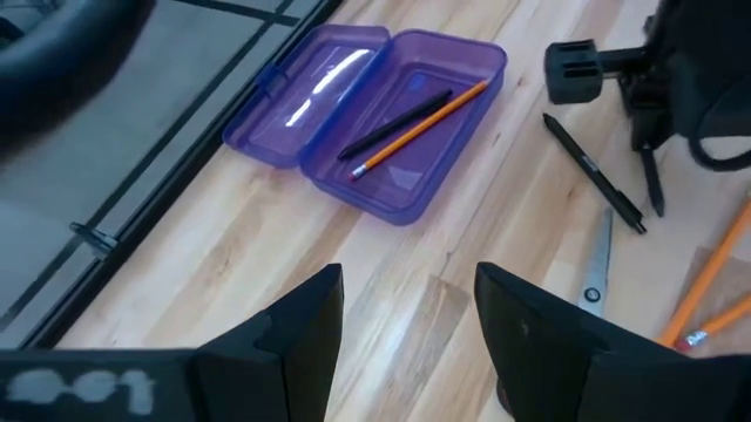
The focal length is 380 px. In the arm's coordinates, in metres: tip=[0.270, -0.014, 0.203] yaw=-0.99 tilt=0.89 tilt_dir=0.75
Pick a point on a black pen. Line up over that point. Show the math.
Black pen: pixel (404, 123)
Where the gripper would land: (449, 377)
Offset right in the image ≈ -0.025 m
Offset up in the image ≈ 0.256 m
Image right, in the arm's axes = (cos(yaw), sin(yaw)) = (cos(-0.99), sin(-0.99)) = (0.549, -0.836)
Image up, in the arm's axes = (-sin(yaw), cos(yaw)) = (0.836, 0.549)
Move = offset right · image right + offset up · image up = -0.025 · (0.549, -0.836) + 0.256 · (0.836, 0.549) = (0.200, 0.161) m
Target = tip + move = (0.270, -0.014) + (0.200, 0.161) = (0.470, 0.147) m
Length of the move = √(0.200² + 0.161²) = 0.257 m
Lined up to begin with (within 0.02 m)? 0.257 ≥ 0.02, so no
